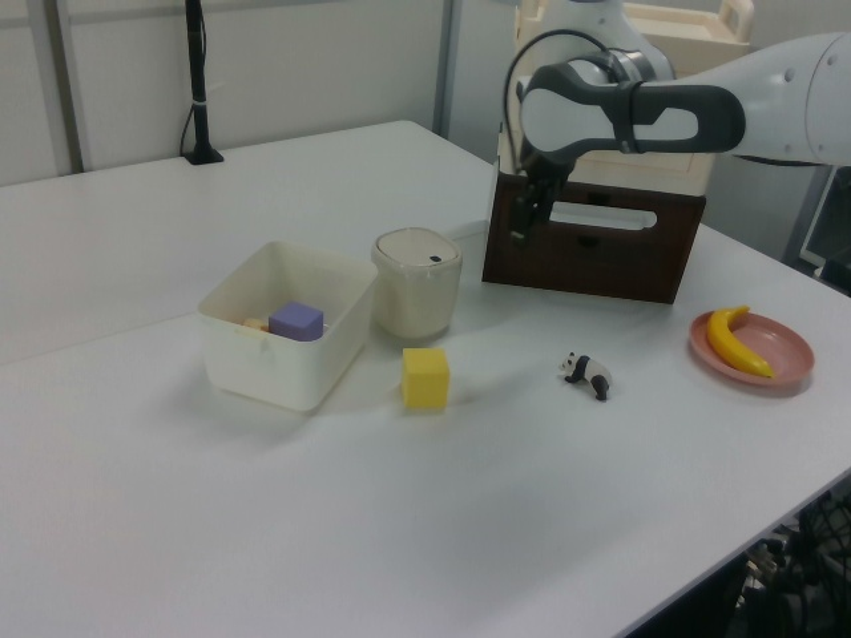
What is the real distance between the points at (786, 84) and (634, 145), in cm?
14.5
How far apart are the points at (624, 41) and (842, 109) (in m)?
0.283
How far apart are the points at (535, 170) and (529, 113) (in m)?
0.191
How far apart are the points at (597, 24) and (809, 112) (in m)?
0.284
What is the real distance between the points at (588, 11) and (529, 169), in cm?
22.2
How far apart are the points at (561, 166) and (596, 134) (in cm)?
22.2
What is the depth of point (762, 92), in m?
0.683
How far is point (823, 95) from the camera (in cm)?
64.8
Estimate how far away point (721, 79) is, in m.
0.703
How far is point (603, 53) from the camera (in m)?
0.861
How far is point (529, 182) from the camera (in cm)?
104.7
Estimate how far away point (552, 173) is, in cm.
102.6
